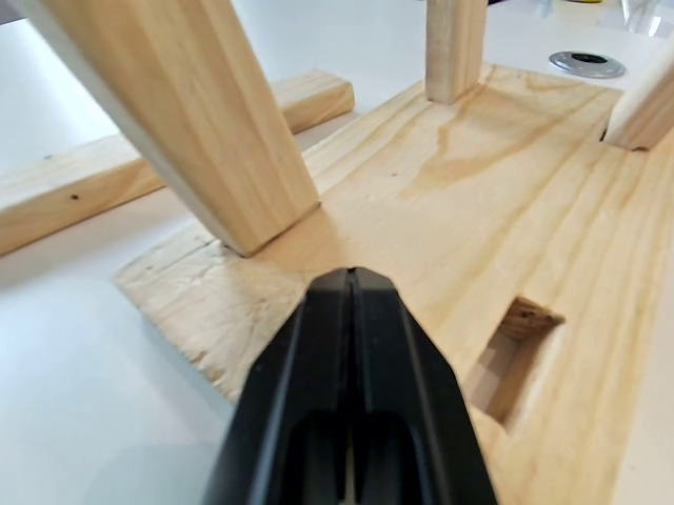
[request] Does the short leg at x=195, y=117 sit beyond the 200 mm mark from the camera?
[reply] no
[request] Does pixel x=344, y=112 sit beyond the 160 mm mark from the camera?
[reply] yes
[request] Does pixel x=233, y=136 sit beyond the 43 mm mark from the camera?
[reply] yes
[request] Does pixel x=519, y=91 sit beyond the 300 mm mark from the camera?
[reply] no
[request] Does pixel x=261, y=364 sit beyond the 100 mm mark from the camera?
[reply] no
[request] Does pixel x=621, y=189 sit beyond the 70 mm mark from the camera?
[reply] yes
